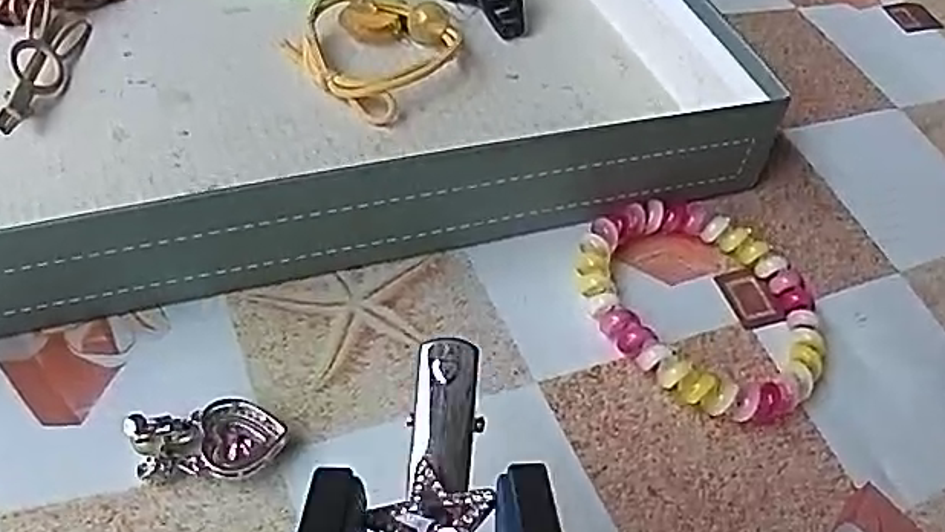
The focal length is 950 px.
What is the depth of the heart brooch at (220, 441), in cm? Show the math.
Physical span ≈ 3.3 cm
Edges: (137, 456), (287, 429)
Apparent span = √((287 - 137)² + (456 - 429)²) = 152 px
Distance = focal length · physical span / apparent span = 950 · 3.3 / 152 = 20.6 cm
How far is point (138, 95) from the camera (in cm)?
26.6
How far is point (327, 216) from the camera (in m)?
0.217
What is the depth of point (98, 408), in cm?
20.0
